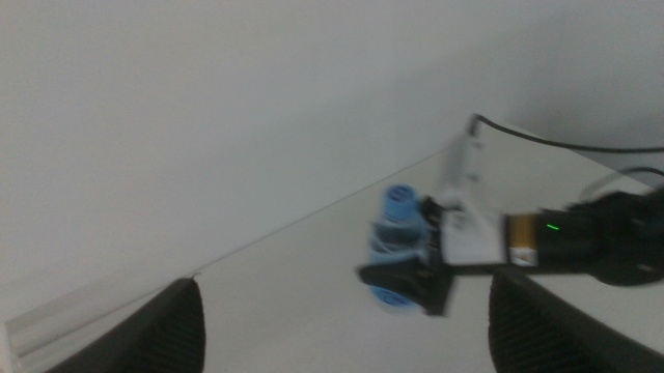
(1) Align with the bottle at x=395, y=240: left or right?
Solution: Relative to my fingers, the bottle at x=395, y=240 is on my right.
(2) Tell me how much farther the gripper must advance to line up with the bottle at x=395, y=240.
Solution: The approach-axis offset between the TCP and the bottle at x=395, y=240 is 28.9 centimetres.
